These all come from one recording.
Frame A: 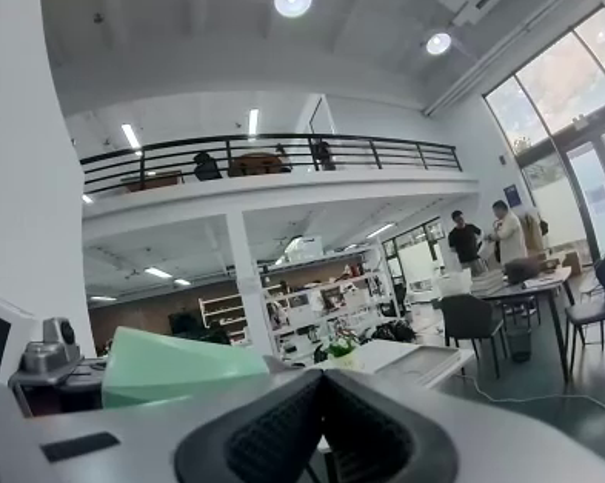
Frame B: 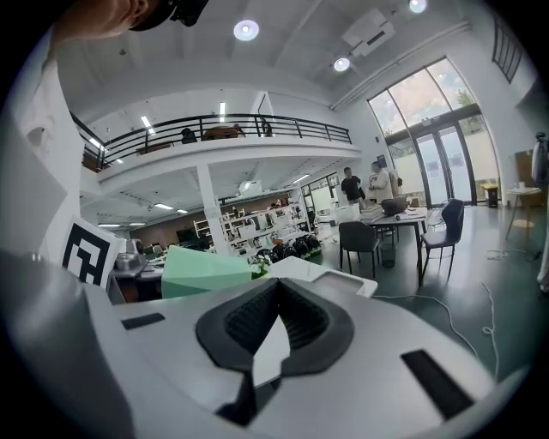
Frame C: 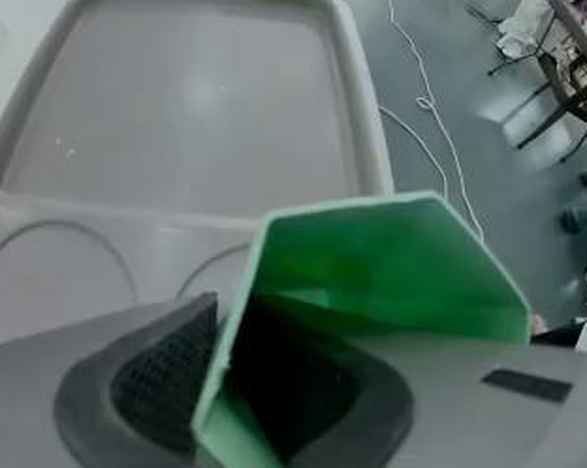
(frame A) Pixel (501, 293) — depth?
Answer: I'd estimate 144 centimetres.
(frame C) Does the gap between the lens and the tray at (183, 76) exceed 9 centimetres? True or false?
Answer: true
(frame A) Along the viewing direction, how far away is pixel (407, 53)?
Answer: I'd estimate 433 centimetres.
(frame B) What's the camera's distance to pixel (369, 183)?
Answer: Somewhere near 422 centimetres.
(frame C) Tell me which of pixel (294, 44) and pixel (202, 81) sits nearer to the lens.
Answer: Pixel (202, 81), it seems.
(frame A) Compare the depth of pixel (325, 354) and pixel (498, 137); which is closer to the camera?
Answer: Pixel (325, 354) is closer to the camera.
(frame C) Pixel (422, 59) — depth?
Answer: The depth is 140 centimetres.
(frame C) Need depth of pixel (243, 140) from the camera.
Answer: Estimated at 16 centimetres.
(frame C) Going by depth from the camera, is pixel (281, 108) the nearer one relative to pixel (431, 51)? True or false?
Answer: true
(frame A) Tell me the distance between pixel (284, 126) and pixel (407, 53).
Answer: About 373 centimetres, straight-line.
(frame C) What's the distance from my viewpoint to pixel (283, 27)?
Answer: Its depth is about 18 centimetres.
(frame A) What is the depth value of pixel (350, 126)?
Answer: Somewhere near 452 centimetres.
